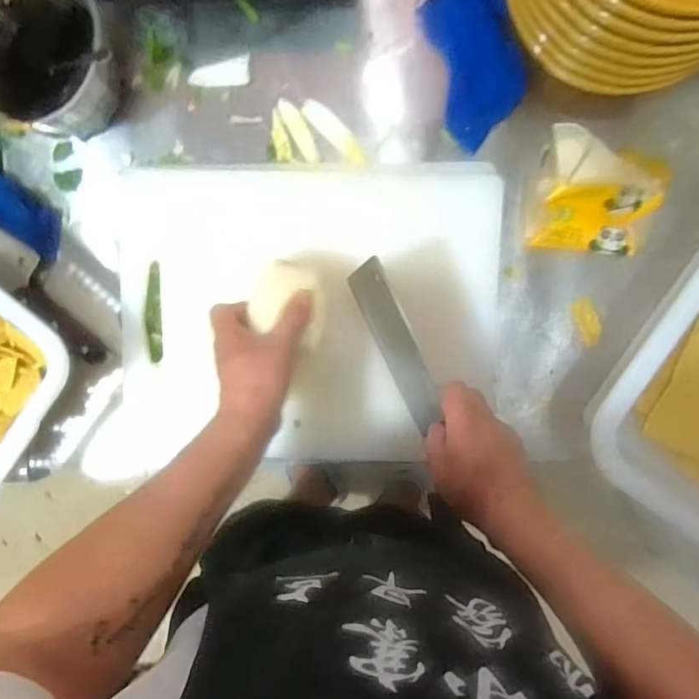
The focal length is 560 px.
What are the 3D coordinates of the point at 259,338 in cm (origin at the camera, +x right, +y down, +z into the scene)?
(-7.9, -0.7, 49.6)

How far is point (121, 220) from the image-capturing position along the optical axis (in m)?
0.597

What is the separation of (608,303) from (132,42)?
0.571 meters

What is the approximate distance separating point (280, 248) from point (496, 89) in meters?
0.273

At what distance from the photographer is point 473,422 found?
45.9 cm

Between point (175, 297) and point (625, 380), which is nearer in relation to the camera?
point (625, 380)

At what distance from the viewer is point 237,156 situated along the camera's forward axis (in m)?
0.622

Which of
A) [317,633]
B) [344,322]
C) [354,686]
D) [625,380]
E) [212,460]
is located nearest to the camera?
[354,686]

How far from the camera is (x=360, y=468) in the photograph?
1.400m

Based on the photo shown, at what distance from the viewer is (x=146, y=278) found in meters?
0.609

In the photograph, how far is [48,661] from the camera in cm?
30.4

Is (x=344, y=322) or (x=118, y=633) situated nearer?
(x=118, y=633)

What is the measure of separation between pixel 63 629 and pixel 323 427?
1.081 feet

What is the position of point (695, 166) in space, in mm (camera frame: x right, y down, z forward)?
(368, -191, 625)

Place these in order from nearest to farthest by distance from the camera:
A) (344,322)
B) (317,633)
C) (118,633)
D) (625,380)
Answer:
(317,633)
(118,633)
(625,380)
(344,322)

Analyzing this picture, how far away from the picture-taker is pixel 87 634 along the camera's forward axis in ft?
1.063

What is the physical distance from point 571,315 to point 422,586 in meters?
0.384

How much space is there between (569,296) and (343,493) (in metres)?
0.916

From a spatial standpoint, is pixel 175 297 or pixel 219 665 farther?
pixel 175 297

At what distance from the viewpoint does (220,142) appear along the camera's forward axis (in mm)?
625

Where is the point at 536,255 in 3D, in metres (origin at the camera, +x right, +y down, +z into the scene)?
(0.199, -0.096, 0.610)

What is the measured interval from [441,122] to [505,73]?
75 millimetres

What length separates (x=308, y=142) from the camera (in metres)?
0.624
